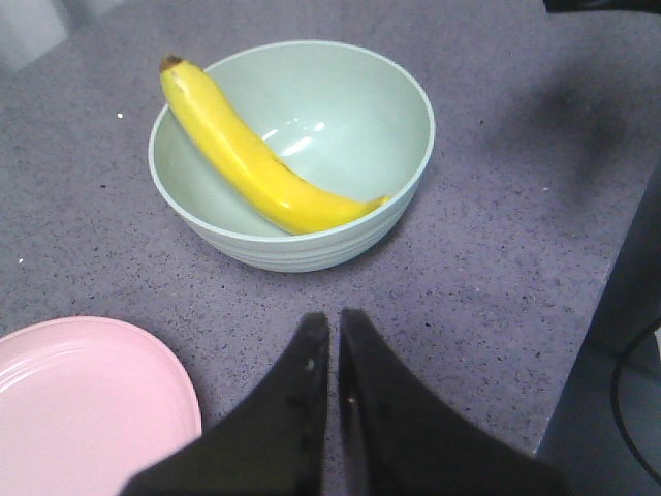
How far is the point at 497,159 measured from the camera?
442mm

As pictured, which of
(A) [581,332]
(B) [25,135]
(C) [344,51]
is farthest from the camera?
(B) [25,135]

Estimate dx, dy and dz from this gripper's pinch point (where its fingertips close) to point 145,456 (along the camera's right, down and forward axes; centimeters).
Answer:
(-11.1, 10.4, 19.2)

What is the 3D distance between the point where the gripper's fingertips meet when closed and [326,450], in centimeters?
21.6

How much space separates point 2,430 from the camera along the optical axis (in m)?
0.323

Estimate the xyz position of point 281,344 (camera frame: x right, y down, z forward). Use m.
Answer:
(-0.034, 0.081, 0.350)

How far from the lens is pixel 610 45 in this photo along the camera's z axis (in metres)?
0.524

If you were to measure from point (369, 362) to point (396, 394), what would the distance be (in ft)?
0.037

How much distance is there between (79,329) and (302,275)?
157 millimetres

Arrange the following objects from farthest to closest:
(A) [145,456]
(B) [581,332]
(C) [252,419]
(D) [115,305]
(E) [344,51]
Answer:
(E) [344,51], (D) [115,305], (B) [581,332], (A) [145,456], (C) [252,419]

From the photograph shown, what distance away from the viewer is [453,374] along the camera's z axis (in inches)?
13.07

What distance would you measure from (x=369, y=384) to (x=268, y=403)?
0.053 feet

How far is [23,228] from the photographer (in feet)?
1.390

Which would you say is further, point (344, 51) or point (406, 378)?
point (344, 51)

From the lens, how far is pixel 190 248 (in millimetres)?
403

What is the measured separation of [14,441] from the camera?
319 mm

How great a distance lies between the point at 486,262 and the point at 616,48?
11.97 inches

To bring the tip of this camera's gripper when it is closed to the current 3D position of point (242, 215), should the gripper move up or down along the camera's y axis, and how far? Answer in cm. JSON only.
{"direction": "up", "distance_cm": 4.2}

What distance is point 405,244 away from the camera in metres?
0.395

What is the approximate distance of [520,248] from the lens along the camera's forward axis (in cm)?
38.7

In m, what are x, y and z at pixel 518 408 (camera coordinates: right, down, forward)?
(0.116, 0.112, 0.317)

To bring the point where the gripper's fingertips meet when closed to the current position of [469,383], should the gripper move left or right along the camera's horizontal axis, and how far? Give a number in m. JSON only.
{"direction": "right", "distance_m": 0.089}

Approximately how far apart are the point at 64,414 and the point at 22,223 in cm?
18.1

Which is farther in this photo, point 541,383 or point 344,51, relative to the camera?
point 344,51

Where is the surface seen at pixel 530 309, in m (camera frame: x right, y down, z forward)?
(0.139, 0.057, 0.357)

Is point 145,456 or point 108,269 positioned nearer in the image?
point 145,456

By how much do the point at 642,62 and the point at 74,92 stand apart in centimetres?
57.1
